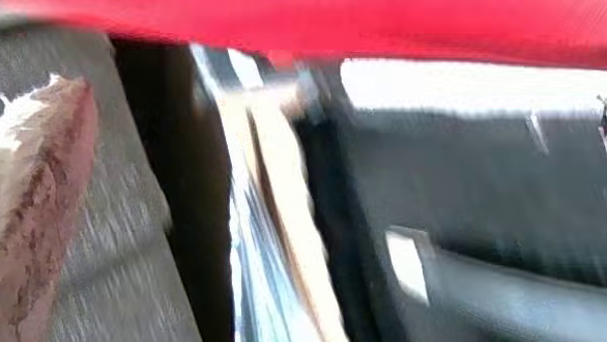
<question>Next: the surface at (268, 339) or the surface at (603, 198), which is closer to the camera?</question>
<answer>the surface at (603, 198)</answer>
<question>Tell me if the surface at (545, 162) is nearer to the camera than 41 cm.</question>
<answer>yes</answer>
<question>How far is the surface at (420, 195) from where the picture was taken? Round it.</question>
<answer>The depth is 31 cm.</answer>
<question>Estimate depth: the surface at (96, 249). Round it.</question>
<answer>That's 68 cm.</answer>
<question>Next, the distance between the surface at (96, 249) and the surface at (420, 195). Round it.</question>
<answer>That's roughly 46 cm.</answer>
